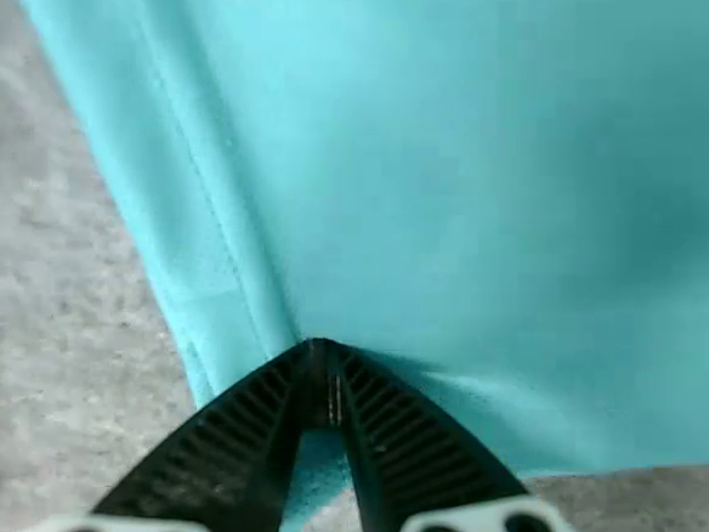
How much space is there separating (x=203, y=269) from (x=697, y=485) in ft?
0.479

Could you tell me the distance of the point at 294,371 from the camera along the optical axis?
115 millimetres

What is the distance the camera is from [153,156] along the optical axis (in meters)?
0.103

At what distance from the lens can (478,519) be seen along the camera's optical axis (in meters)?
0.077

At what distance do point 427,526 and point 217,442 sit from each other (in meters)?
0.039

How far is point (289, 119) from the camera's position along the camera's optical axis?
9.8 cm

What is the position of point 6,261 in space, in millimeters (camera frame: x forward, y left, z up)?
(115, 73, 1)

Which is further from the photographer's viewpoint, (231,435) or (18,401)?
(18,401)

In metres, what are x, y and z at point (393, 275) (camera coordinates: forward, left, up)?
(0.114, -0.008, -0.002)

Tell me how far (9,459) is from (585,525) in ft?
0.540

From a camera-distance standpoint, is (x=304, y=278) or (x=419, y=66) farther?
(x=304, y=278)

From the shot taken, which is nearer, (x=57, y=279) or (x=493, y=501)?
(x=493, y=501)

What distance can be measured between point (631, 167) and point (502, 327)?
41 millimetres

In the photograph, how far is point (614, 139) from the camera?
0.099m

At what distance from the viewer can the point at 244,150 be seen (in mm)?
102

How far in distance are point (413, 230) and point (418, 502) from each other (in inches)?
1.96

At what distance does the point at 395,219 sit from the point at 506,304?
0.032 metres

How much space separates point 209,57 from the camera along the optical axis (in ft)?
0.306

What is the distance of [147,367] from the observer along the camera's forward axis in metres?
0.131

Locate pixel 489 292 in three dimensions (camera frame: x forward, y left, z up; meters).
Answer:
(0.116, -0.028, -0.005)

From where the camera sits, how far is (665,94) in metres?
0.095
